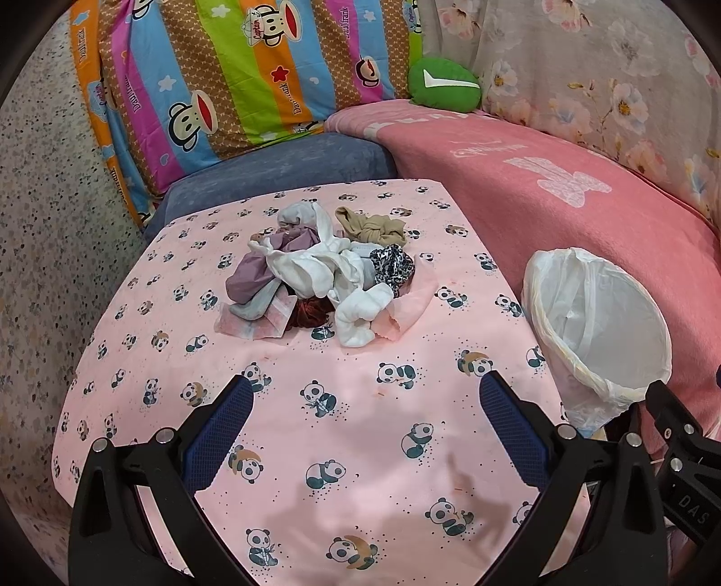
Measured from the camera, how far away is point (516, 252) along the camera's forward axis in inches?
19.22

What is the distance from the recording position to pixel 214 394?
237 mm

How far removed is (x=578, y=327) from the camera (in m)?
0.382

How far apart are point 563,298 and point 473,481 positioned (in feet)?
1.114

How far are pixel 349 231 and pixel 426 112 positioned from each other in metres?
0.869

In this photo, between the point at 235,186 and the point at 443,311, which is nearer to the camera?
the point at 443,311

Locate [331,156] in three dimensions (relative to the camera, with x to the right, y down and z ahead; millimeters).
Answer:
(-106, -420, 758)

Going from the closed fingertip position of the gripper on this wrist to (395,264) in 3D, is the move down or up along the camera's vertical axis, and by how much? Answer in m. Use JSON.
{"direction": "up", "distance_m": 0.066}

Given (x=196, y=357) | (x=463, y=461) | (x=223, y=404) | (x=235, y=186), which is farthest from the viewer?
(x=235, y=186)

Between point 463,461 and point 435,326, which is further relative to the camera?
point 435,326

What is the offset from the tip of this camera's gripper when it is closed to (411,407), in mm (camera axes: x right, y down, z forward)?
(38, 60, 90)

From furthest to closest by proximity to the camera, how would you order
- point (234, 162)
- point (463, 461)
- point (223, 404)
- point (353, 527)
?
1. point (234, 162)
2. point (463, 461)
3. point (353, 527)
4. point (223, 404)

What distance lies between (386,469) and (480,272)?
0.255 m

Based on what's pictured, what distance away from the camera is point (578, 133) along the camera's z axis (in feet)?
2.217

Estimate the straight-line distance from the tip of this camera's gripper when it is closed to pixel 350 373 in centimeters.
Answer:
12.5

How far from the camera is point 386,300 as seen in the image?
250 millimetres

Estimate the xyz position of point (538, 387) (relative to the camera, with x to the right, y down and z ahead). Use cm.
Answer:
(16.0, 8.6, 21.4)

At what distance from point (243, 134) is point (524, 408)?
1105mm

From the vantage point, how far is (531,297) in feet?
0.915

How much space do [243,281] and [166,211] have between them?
2.033 ft

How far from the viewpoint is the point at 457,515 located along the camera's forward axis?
0.494ft

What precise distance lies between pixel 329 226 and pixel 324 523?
0.293 m

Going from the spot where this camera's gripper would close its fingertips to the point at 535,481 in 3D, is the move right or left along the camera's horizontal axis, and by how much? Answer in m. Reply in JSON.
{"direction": "right", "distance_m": 0.050}

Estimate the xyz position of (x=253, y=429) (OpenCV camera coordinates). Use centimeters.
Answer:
(-10.1, 11.9, 21.2)

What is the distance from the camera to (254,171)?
72.3 centimetres

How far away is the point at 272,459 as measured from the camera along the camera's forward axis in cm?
19.3

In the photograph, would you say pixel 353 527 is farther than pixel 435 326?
No
